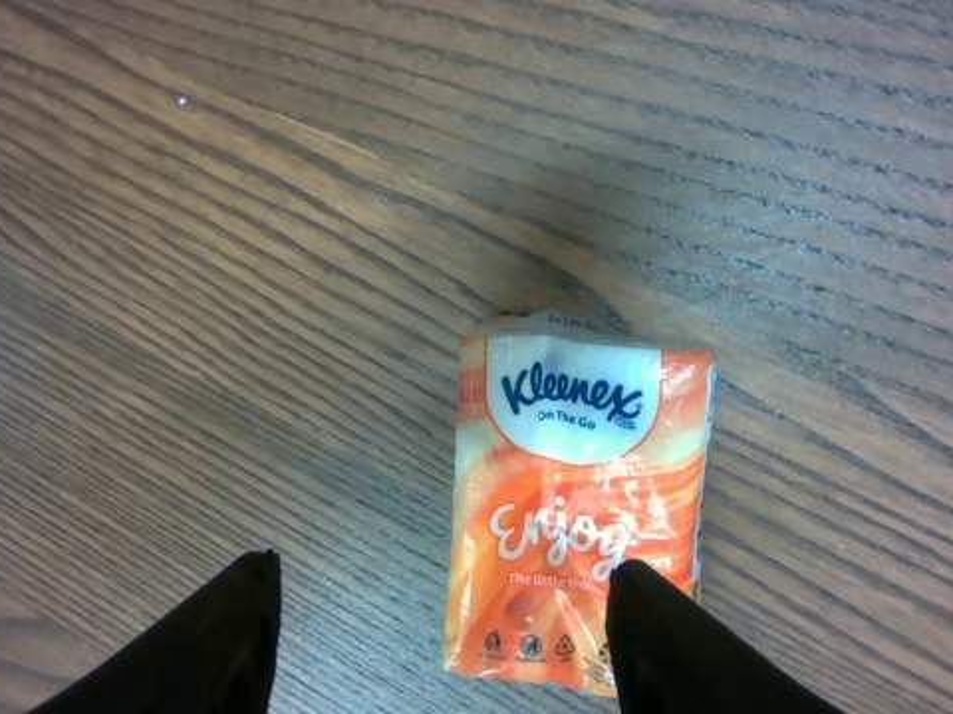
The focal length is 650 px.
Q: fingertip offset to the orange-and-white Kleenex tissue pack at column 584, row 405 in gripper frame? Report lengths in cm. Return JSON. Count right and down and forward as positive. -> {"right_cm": 2.7, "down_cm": -1.0, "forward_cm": 3.8}
